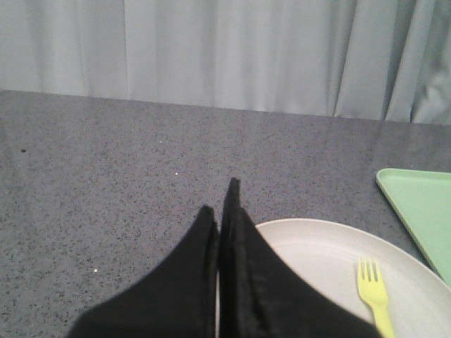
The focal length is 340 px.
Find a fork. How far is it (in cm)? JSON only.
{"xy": [373, 289], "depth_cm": 33.0}
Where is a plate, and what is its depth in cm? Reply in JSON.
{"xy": [317, 253], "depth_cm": 36.8}
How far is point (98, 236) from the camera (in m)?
0.374
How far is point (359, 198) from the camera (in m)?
0.473
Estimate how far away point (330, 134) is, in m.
0.656
